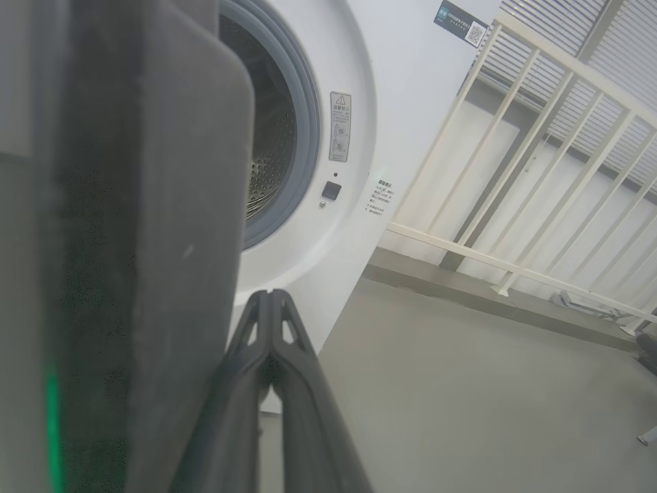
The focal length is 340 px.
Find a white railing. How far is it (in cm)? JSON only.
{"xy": [630, 245], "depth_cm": 165.8}
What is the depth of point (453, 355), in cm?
118.2
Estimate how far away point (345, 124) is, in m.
0.433
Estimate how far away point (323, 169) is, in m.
0.458
